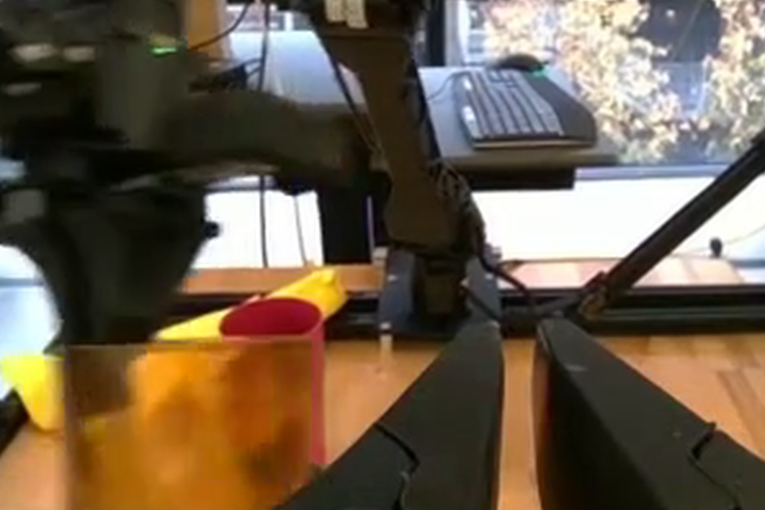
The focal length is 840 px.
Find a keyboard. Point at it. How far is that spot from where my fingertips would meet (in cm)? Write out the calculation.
Where the fingertips would meet: at (519, 360), depth: about 11.0 cm
Keyboard: at (519, 112), depth: about 136.9 cm
Forward = object depth - fingertip depth = 136.9 - 11.0 = 125.9 cm
Right of the fingertips: about 11.6 cm
Down from the fingertips: about -18.8 cm
Straight-line distance = sqrt(forward^2 + right^2 + down^2) = sqrt(125.9^2 + 11.6^2 + (-18.8)^2) = 127.8 cm
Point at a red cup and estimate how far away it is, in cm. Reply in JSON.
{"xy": [294, 312], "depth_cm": 64.3}
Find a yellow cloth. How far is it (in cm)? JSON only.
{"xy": [27, 369], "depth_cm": 73.2}
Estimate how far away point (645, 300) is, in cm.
89.9
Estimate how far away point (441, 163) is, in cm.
74.4
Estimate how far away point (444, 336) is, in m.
0.837
